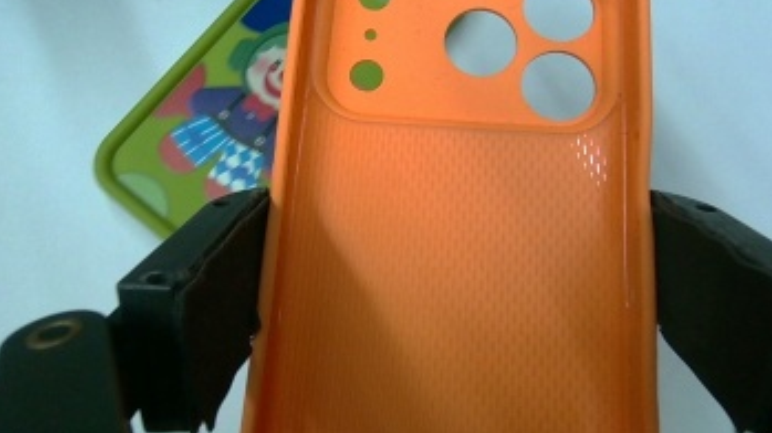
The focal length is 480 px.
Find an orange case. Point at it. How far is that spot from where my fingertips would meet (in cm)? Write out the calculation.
Where the fingertips would meet: at (444, 207), depth ≈ 11.2 cm
Orange case: at (456, 288), depth ≈ 8.8 cm
Ahead = object depth - fingertip depth = 8.8 - 11.2 = -2.4 cm
Right of the fingertips ≈ 0.0 cm
Down from the fingertips ≈ 1.3 cm
Straight-line distance = sqrt(ahead^2 + right^2 + down^2) = sqrt((-2.4)^2 + 0.0^2 + 1.3^2) = 2.7 cm
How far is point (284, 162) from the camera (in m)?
0.087
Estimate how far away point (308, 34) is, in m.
0.095
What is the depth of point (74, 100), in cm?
19.4
